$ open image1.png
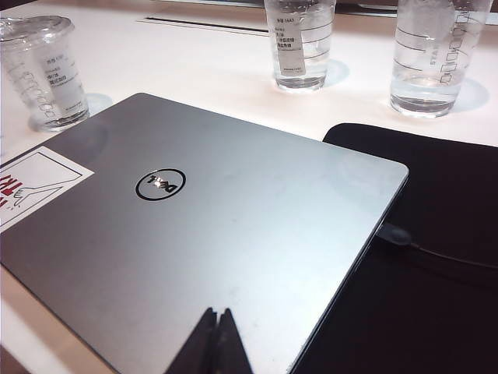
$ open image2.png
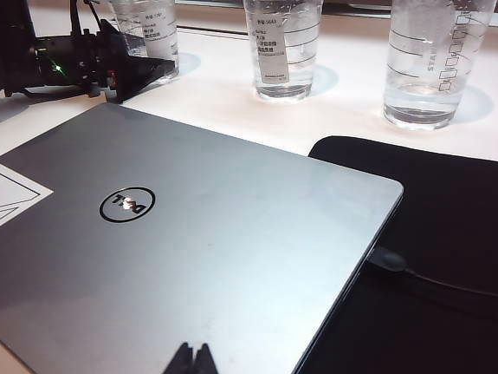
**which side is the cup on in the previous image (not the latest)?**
left

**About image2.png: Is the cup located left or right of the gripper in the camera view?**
right

